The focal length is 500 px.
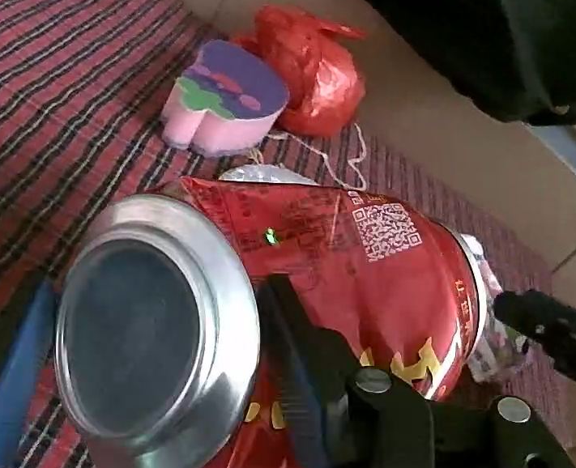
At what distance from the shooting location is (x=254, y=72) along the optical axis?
31.6 cm

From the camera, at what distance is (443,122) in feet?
1.393

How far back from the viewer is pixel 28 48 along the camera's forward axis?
0.254m

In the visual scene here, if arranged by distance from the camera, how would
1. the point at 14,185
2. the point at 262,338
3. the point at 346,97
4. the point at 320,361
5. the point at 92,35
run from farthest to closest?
1. the point at 346,97
2. the point at 92,35
3. the point at 14,185
4. the point at 262,338
5. the point at 320,361

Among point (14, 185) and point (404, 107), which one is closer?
point (14, 185)

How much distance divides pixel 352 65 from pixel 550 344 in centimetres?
22.8

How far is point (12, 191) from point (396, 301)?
166 millimetres

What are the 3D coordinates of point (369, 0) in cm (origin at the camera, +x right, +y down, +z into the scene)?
(7.4, -18.1, 36.7)

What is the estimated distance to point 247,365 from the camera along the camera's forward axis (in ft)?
0.314

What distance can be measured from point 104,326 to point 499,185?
1.408ft

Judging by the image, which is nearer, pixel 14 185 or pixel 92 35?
pixel 14 185

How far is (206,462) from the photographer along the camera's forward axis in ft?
0.305

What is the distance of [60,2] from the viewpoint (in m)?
0.291

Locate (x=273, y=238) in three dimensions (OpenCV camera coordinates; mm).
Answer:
(-4, 1, 127)

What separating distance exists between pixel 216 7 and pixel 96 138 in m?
0.219

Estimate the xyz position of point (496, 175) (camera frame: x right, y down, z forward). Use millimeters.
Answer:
(201, -47, 444)

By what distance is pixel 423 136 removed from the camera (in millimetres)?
435

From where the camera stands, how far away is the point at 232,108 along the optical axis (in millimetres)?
276

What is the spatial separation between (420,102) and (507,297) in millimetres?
207

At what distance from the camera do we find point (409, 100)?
419mm

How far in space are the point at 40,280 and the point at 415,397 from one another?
0.080 meters

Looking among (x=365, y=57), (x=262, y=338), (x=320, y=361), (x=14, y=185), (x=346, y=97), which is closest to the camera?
(x=320, y=361)

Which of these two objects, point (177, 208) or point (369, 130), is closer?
point (177, 208)
